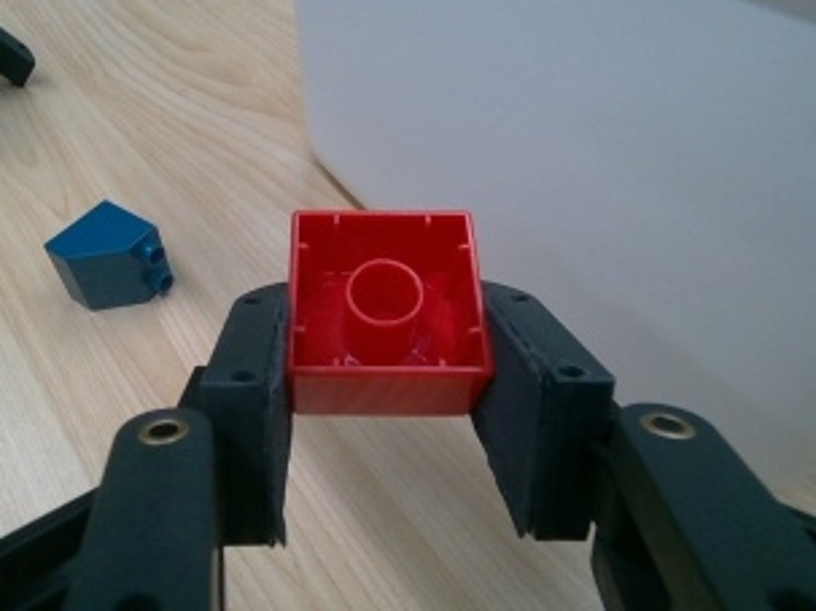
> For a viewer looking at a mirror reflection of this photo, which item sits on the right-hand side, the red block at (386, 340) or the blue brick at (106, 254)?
the blue brick
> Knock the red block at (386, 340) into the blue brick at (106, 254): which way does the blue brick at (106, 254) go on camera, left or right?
left
